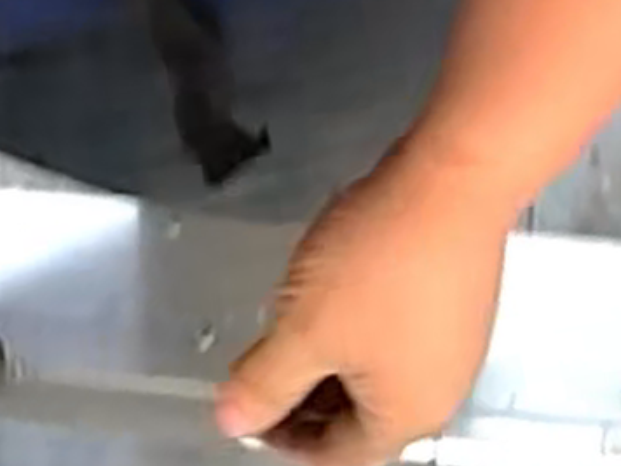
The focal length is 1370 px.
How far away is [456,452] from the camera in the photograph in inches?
26.55

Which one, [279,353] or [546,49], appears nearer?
[546,49]

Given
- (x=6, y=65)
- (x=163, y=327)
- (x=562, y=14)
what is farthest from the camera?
(x=163, y=327)

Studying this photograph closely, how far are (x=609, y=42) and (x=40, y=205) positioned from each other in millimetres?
459

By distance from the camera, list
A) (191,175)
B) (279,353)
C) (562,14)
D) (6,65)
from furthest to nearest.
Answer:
(191,175), (6,65), (279,353), (562,14)

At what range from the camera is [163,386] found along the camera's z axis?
703mm

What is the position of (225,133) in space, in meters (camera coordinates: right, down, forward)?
(-0.034, -0.040, 0.555)

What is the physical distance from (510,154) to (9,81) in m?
0.213

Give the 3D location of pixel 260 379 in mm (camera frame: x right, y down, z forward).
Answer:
(-16, 48, 464)

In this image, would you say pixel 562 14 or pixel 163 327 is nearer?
pixel 562 14

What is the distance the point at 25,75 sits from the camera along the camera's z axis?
1.742 ft

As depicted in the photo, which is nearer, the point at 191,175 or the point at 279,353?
the point at 279,353

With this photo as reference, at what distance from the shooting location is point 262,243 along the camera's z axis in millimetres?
800

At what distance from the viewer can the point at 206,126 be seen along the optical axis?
21.54 inches

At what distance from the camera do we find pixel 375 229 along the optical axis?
43.5 cm

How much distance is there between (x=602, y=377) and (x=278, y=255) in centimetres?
21.2

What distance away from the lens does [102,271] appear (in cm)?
77.7

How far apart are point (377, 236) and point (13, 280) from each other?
38.2cm

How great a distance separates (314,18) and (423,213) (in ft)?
0.507

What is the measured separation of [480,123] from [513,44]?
27 mm

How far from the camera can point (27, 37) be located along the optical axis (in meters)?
0.515

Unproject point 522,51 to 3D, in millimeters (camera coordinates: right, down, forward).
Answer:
(63, -54, 405)

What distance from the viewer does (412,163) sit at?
43.1cm
